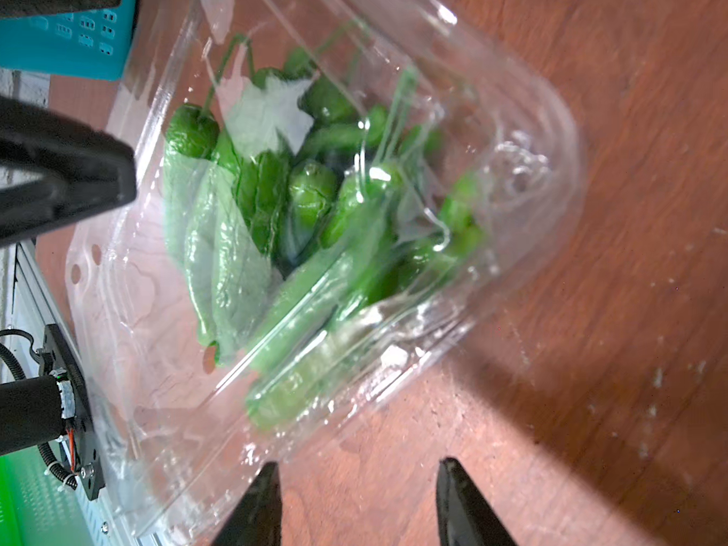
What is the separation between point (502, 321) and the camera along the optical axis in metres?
0.114

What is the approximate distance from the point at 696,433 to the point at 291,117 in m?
0.154

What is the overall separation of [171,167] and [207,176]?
28mm

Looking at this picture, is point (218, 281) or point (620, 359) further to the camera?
point (218, 281)

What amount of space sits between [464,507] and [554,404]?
0.048 meters

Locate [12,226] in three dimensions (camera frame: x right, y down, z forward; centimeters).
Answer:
(-8.4, -1.0, 8.7)

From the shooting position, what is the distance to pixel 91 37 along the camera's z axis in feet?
0.837

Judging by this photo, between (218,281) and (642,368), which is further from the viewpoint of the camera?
(218,281)

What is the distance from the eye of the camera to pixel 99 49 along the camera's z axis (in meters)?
0.261

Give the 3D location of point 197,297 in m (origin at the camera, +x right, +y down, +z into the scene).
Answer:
(-0.074, 0.010, 0.162)

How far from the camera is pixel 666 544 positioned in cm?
9.0

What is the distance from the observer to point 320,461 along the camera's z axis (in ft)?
0.540

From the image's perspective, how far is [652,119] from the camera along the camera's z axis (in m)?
0.090

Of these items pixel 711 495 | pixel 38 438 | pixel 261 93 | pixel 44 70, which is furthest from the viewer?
pixel 38 438

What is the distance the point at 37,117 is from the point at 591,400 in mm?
144

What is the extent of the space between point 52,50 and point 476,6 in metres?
0.283

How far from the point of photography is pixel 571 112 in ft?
0.331

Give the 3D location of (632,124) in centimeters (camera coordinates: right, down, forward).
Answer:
(7.0, -3.6, 9.3)

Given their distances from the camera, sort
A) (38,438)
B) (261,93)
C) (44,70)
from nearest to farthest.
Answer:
(261,93) → (44,70) → (38,438)

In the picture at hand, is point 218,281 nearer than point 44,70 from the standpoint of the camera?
Yes

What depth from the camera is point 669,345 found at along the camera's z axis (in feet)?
0.291

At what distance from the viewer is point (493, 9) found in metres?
0.114

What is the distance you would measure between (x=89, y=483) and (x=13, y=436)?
0.080 metres
